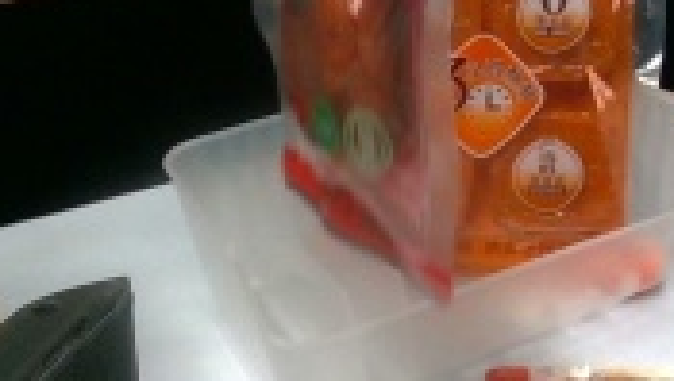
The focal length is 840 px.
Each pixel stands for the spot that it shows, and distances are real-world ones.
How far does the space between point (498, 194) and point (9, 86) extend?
3.284ft

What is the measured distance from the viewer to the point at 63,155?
129.1cm

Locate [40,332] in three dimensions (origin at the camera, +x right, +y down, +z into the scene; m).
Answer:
(-0.028, 0.014, 0.080)

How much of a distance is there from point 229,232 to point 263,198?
0.086 feet

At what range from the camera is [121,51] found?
48.84 inches

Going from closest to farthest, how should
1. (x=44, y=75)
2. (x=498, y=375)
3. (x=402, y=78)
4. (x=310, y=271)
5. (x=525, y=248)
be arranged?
1. (x=402, y=78)
2. (x=498, y=375)
3. (x=525, y=248)
4. (x=310, y=271)
5. (x=44, y=75)

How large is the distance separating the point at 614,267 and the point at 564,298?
0.03 m

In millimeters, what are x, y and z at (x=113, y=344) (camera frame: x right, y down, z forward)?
(-23, 16, 85)

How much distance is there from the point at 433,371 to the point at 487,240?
92mm

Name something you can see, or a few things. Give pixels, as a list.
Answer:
- clear plastic tray (333,309)
- orange snack bag (467,63)

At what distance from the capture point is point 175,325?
44.8 cm

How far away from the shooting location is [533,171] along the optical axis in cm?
42.5

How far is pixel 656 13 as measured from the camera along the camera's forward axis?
424mm

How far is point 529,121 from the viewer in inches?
16.72

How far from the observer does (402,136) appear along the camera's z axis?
0.745 feet

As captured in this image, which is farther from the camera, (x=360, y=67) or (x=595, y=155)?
(x=595, y=155)

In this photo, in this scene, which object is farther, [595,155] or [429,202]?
[595,155]

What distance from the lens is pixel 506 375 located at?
0.36 m
